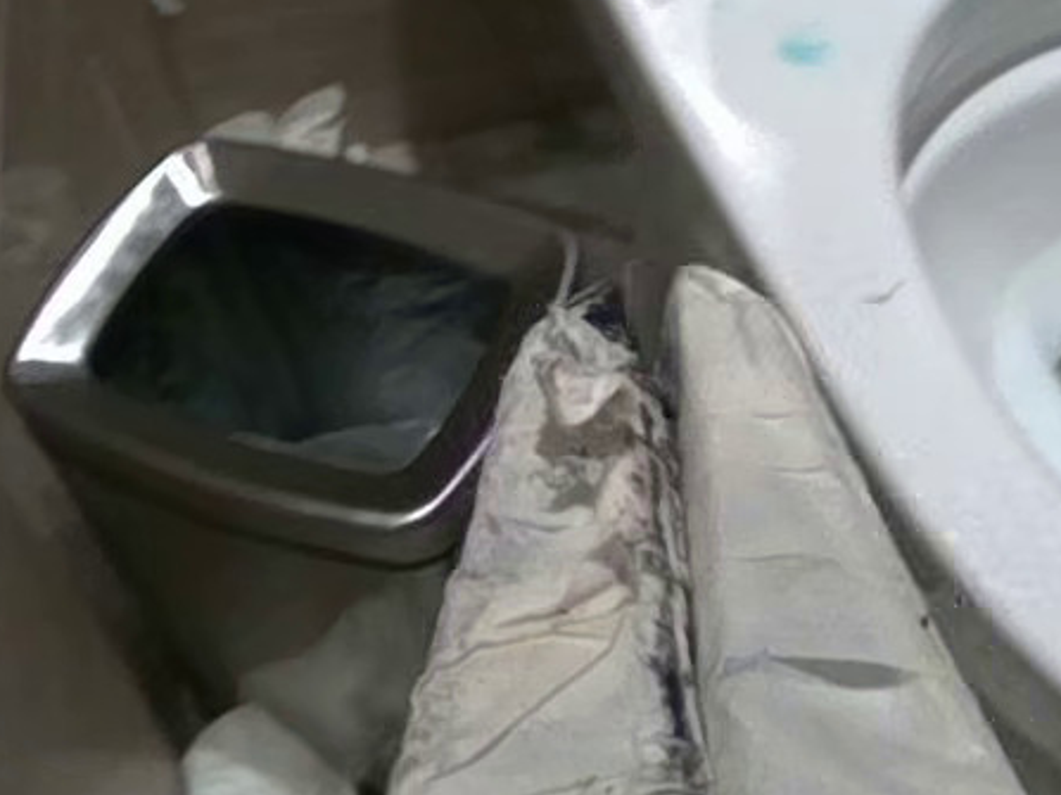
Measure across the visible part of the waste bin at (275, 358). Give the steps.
Physical size: about 25.4 cm
Opposite edges: (169, 637), (351, 163)
Size in the image = sqrt((351 - 169)^2 + (637 - 163)^2) = 508 px
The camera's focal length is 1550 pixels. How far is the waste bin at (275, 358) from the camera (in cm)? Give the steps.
Distance from the camera = focal length * physical size / size in the image = 1550 * 25.4 / 508 = 77.5 cm
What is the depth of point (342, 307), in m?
0.772
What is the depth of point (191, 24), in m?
1.104
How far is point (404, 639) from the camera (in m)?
0.683
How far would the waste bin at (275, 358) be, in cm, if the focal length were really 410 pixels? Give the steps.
Distance from the camera = focal length * physical size / size in the image = 410 * 25.4 / 508 = 20.5 cm
